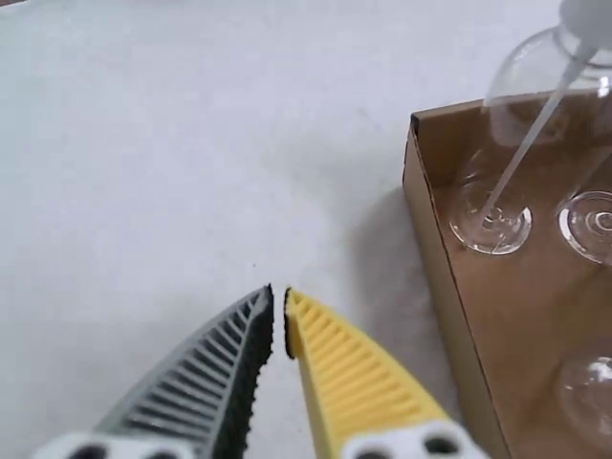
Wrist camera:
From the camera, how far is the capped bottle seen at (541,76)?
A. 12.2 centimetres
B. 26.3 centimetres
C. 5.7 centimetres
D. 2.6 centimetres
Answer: A. 12.2 centimetres
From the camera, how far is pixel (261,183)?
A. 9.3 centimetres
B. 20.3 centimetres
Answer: B. 20.3 centimetres
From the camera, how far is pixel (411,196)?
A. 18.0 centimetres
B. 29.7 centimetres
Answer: A. 18.0 centimetres
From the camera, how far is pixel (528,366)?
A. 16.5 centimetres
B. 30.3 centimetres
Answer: A. 16.5 centimetres
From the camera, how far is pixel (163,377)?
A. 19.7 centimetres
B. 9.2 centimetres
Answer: B. 9.2 centimetres
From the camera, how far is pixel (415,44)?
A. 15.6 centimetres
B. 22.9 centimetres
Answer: B. 22.9 centimetres
